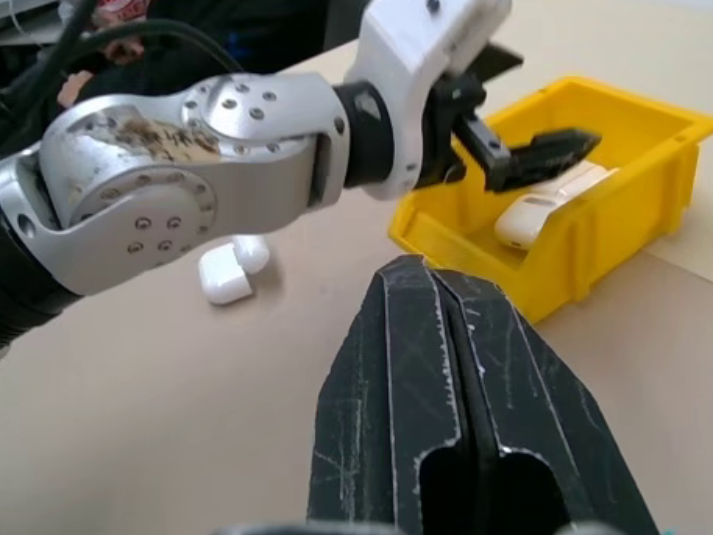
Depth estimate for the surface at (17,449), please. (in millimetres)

364 millimetres

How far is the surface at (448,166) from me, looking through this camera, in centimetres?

31 centimetres

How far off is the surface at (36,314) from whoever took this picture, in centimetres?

25 centimetres

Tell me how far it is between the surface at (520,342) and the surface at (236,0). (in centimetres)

106 centimetres

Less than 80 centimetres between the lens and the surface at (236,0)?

no

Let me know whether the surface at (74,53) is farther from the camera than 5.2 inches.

yes

